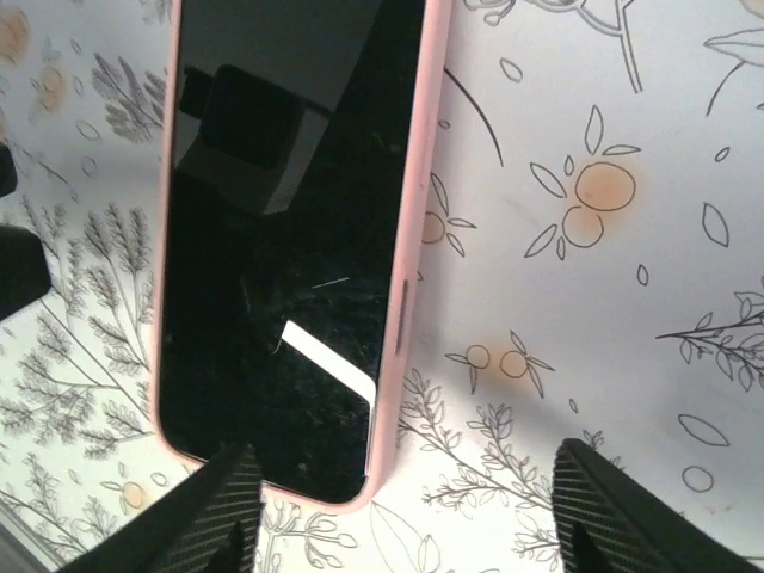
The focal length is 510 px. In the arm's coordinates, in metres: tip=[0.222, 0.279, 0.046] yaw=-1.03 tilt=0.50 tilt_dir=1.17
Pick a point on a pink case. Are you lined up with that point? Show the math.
Pink case: at (411, 196)
Going straight down, the gripper lands at: (459, 416)
Offset right in the image ≈ -0.008 m
Offset up in the image ≈ 0.055 m
Image right, in the arm's axes = (cos(yaw), sin(yaw)) = (cos(-1.03), sin(-1.03)) = (0.515, -0.857)
Image up, in the arm's axes = (-sin(yaw), cos(yaw)) = (0.857, 0.515)
Move = offset right × image right + offset up × image up = -0.008 × (0.515, -0.857) + 0.055 × (0.857, 0.515) = (0.043, 0.035) m
Goal = tip + move = (0.222, 0.279) + (0.043, 0.035) = (0.265, 0.314) m
Distance to move = √(0.043² + 0.035²) = 0.055 m
Lined up (within 0.02 m)? 0.055 ≥ 0.02, so no
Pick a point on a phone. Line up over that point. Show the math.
Phone: at (305, 92)
Going straight down, the gripper lands at: (459, 416)
Offset right in the image ≈ -0.034 m
Offset up in the image ≈ 0.081 m
Image right, in the arm's axes = (cos(yaw), sin(yaw)) = (cos(-1.03), sin(-1.03)) = (0.515, -0.857)
Image up, in the arm's axes = (-sin(yaw), cos(yaw)) = (0.857, 0.515)
Move = offset right × image right + offset up × image up = -0.034 × (0.515, -0.857) + 0.081 × (0.857, 0.515) = (0.052, 0.071) m
Goal = tip + move = (0.222, 0.279) + (0.052, 0.071) = (0.274, 0.350) m
Distance to move = √(0.052² + 0.071²) = 0.088 m
Lined up before the move (within 0.02 m)? 0.088 ≥ 0.02, so no
